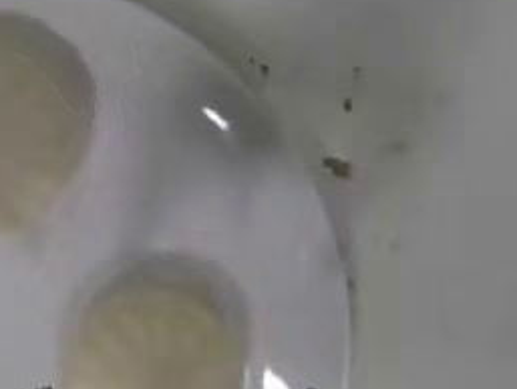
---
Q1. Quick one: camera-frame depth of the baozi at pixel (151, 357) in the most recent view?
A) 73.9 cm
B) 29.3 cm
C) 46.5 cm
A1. B)

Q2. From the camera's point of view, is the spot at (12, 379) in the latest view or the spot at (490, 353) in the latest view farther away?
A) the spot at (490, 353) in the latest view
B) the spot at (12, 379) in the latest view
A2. A)

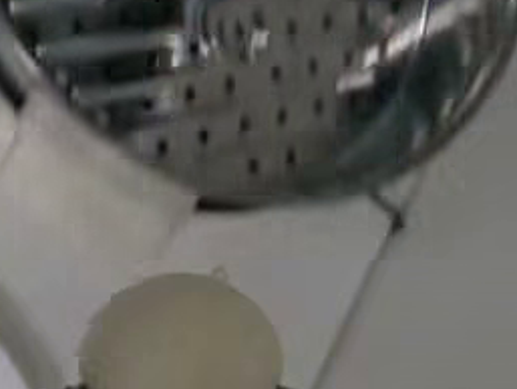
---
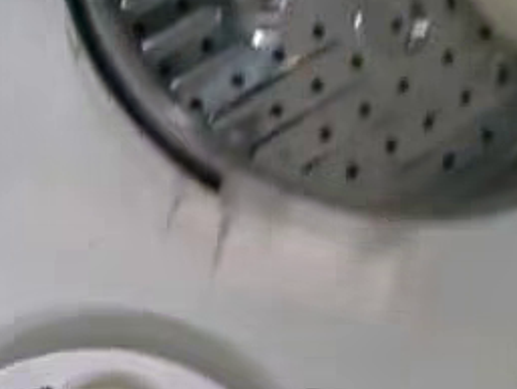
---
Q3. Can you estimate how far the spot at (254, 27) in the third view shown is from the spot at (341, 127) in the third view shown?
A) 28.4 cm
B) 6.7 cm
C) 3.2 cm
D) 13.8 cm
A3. B)

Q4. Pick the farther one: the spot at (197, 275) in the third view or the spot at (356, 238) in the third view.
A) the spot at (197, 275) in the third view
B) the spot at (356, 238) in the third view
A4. A)

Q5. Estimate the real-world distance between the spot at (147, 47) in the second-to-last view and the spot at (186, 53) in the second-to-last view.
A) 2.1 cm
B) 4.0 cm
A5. A)

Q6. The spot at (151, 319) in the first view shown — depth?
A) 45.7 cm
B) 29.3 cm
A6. B)

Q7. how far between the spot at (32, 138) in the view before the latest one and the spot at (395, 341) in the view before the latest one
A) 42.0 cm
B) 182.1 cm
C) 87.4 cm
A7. A)

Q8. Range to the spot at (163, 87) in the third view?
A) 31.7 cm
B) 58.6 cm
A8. A)

